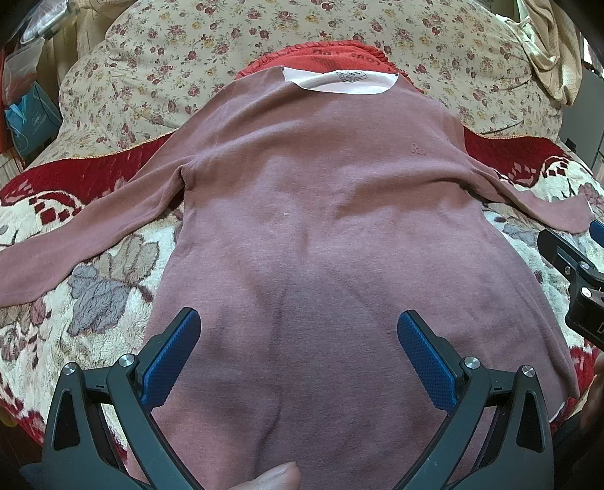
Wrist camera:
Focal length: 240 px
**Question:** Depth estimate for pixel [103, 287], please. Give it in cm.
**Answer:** 16.7 cm from the camera.

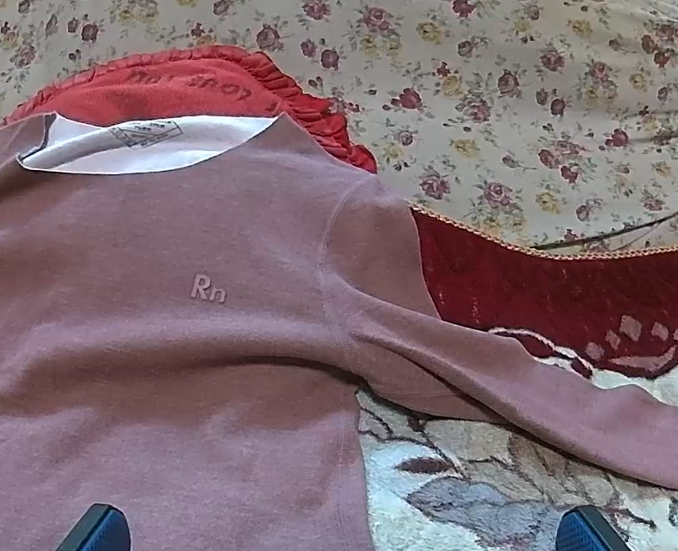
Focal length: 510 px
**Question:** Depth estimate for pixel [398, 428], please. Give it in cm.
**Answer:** 28.2 cm from the camera.

